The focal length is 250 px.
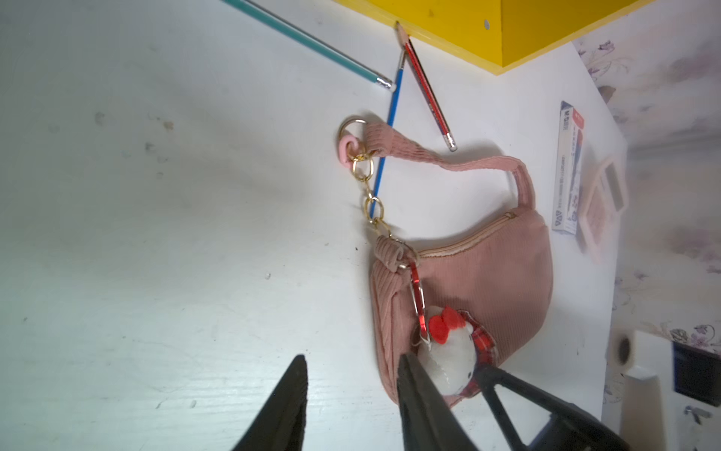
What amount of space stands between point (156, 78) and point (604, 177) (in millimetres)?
605

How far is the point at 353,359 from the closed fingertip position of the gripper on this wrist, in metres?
0.116

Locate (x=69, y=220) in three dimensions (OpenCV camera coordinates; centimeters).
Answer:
(-13.4, -0.1, 11.8)

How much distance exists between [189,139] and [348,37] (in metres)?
0.136

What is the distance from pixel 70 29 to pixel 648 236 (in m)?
0.973

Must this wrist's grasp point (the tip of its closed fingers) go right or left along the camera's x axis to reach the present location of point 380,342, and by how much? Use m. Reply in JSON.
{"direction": "right", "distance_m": 0.020}

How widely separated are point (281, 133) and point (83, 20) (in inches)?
3.93

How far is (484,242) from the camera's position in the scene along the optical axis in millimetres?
259

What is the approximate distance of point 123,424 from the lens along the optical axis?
12.8cm

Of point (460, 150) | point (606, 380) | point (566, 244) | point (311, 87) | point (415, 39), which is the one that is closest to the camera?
point (311, 87)

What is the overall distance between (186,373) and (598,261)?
0.579 metres

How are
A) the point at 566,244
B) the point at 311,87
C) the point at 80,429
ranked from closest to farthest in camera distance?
the point at 80,429 < the point at 311,87 < the point at 566,244

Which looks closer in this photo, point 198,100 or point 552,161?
point 198,100

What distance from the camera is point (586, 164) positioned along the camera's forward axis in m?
0.461

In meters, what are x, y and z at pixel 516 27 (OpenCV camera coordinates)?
(0.173, -0.197, 0.272)

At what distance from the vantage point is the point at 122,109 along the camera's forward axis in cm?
12.7

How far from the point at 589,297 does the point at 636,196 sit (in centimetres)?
37.6

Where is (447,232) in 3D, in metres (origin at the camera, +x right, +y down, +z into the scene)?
(0.093, 0.010, 0.257)

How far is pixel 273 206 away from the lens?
166mm

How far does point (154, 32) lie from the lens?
133mm

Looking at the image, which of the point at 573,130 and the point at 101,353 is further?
the point at 573,130

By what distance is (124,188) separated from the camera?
0.128 metres

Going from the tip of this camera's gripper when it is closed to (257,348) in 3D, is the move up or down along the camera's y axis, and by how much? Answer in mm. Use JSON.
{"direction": "down", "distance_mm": 25}

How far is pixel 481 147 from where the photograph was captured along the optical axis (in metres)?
0.287

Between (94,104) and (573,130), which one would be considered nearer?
(94,104)

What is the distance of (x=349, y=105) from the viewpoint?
195mm

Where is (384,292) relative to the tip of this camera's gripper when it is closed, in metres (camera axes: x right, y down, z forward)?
(0.022, 0.000, 0.101)
